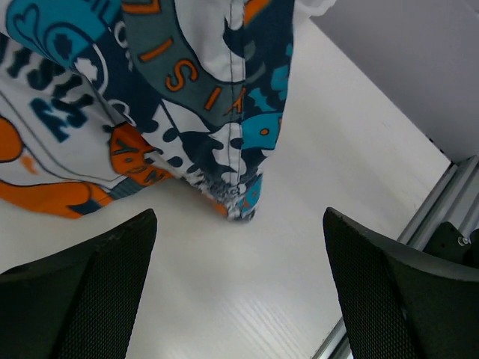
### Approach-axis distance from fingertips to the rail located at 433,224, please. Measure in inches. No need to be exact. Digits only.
6

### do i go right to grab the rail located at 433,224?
yes

